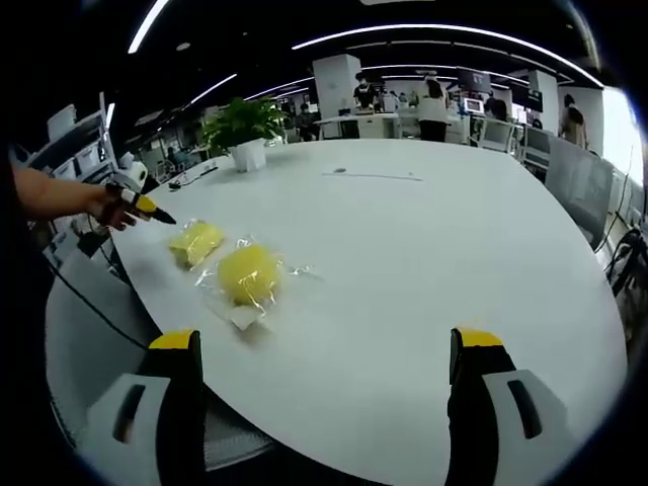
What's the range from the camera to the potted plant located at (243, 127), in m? The camera is 0.721 m from the potted plant located at (243, 127).
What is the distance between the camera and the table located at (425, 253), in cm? Maybe 28.3 cm.
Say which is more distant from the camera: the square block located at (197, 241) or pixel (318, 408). It would be the square block located at (197, 241).
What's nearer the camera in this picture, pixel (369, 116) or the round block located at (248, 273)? The round block located at (248, 273).
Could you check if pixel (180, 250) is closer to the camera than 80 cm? Yes
